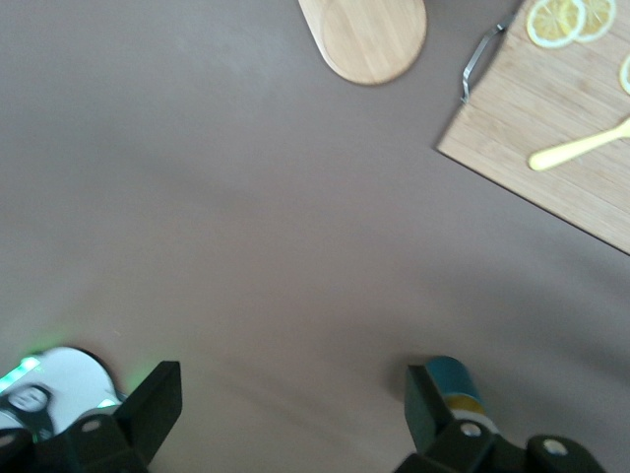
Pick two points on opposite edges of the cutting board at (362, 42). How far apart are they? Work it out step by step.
Physical span ≈ 13.5 cm
Edge pixels: (315, 42), (423, 42)
Span in the image = 423 - 315 = 108 px
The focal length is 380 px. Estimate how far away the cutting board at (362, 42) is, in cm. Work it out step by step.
Distance from the camera = focal length * physical span / span in the image = 380 * 13.5 / 108 = 47.5 cm
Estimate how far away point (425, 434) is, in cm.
12.2
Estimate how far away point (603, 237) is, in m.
0.483
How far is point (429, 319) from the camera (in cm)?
55.0
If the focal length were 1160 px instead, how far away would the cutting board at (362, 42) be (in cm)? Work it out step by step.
Distance from the camera = focal length * physical span / span in the image = 1160 * 13.5 / 108 = 145.0 cm
